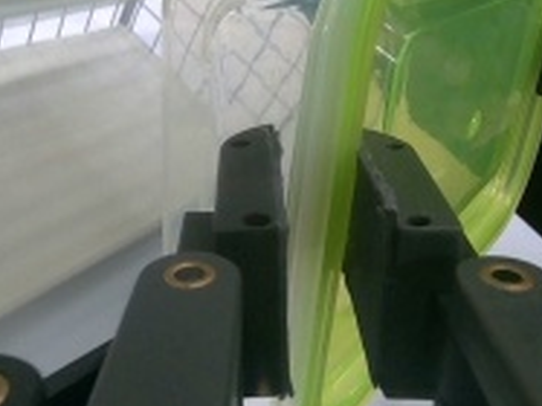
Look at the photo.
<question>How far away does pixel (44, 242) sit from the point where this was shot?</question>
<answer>about 0.324 m</answer>
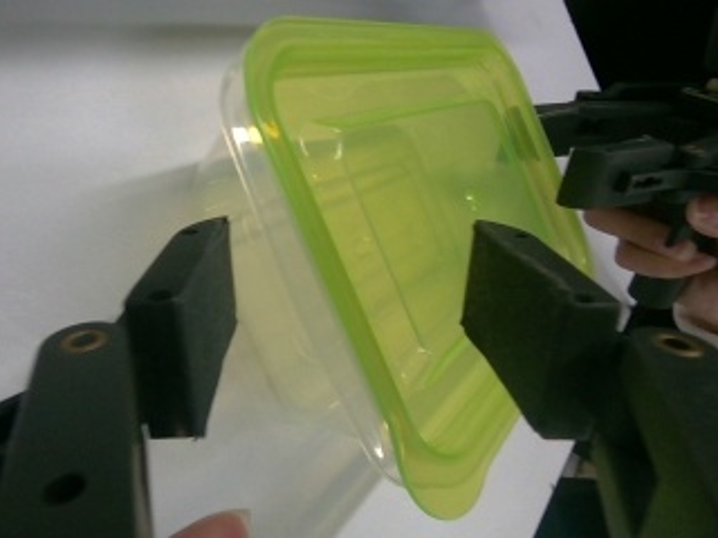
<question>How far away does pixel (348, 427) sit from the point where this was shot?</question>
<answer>about 0.154 m</answer>
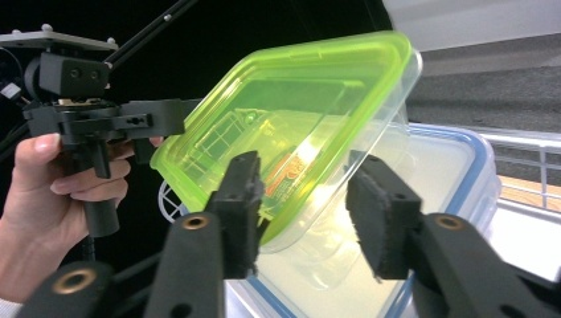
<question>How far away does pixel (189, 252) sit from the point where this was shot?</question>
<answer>about 0.059 m</answer>
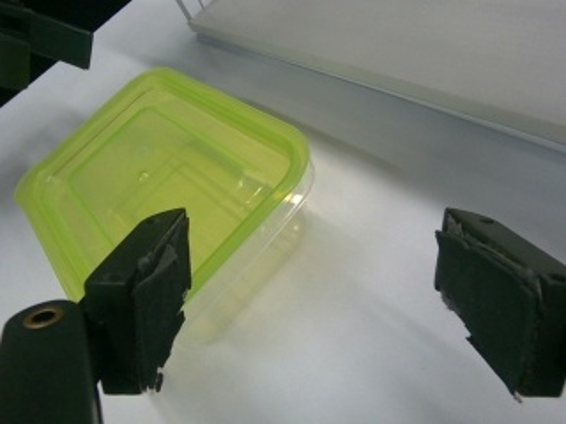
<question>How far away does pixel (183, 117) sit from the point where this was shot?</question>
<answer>about 0.243 m</answer>
